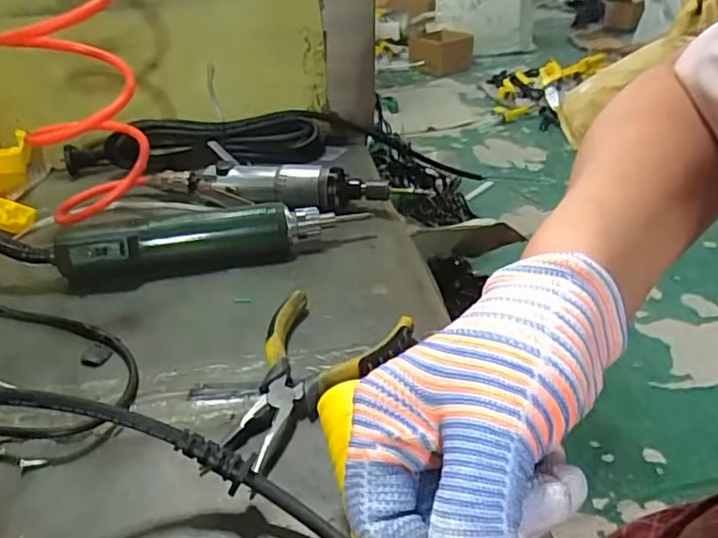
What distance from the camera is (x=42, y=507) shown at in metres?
0.284

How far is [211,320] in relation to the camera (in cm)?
42.0

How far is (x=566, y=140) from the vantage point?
2702 millimetres

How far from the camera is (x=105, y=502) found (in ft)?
0.940

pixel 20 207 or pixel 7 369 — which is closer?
pixel 7 369

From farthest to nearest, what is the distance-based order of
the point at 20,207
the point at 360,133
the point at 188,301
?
1. the point at 360,133
2. the point at 20,207
3. the point at 188,301

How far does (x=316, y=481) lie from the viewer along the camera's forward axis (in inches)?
11.86

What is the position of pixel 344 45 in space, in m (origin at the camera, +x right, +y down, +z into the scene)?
(-0.017, -0.250, 0.669)

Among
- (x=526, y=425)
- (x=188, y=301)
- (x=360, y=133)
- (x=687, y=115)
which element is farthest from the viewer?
(x=360, y=133)

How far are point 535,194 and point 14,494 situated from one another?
222.3cm

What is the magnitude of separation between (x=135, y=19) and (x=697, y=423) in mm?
1381

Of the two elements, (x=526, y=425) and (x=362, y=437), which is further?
(x=362, y=437)

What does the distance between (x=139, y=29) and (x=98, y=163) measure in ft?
0.509

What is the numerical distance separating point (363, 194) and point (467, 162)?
79.34 inches

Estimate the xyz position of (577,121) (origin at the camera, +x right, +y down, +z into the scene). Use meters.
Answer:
(0.947, -0.641, 2.689)

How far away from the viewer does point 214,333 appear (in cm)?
40.7

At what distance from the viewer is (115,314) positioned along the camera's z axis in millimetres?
420

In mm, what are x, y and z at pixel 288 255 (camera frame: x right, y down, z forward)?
(-58, -11, 491)

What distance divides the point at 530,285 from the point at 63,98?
58.5 centimetres

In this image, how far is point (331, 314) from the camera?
41.9 cm

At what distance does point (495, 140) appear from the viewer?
9.228ft

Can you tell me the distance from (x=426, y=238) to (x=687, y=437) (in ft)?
2.343

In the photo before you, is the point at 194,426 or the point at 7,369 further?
the point at 7,369
